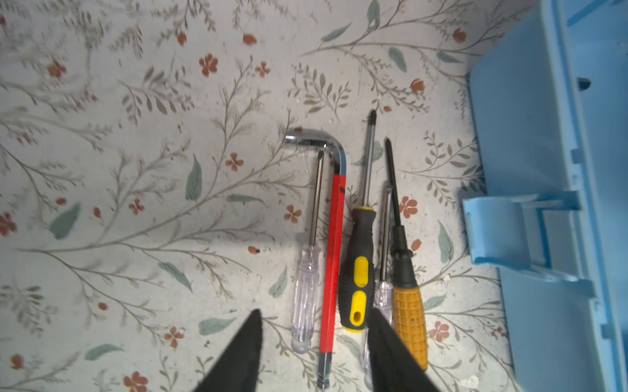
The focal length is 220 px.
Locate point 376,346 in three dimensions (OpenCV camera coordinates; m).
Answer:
(0.023, 0.051, 0.081)

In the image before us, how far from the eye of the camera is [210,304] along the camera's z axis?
17.8cm

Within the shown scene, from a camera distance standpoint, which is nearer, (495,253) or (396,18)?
(495,253)

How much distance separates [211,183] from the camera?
0.18 m

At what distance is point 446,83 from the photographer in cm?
18.2

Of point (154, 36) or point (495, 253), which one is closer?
point (495, 253)

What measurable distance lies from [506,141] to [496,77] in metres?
0.04

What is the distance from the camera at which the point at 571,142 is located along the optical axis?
108mm

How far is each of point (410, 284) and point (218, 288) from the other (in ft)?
0.49

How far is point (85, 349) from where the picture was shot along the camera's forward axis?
0.584ft

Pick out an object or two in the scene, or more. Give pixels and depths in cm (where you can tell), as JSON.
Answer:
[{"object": "blue box", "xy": [530, 136], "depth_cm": 13.0}, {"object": "orange-handled screwdriver", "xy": [409, 322], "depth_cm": 15.8}, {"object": "small clear screwdriver", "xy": [383, 291]}, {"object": "table", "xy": [136, 170], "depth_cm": 18.2}, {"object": "black-and-yellow screwdriver", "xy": [358, 282], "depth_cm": 15.6}, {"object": "clear-handled screwdriver", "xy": [307, 298]}]

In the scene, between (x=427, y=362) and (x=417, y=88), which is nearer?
(x=427, y=362)

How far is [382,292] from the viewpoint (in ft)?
0.55

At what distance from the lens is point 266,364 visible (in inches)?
6.97

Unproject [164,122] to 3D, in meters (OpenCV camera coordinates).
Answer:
(-0.125, -0.058, 0.183)

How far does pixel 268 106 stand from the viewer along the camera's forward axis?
18.3 centimetres

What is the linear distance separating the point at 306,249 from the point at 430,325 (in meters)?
0.12

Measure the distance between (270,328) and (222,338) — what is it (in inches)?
1.52
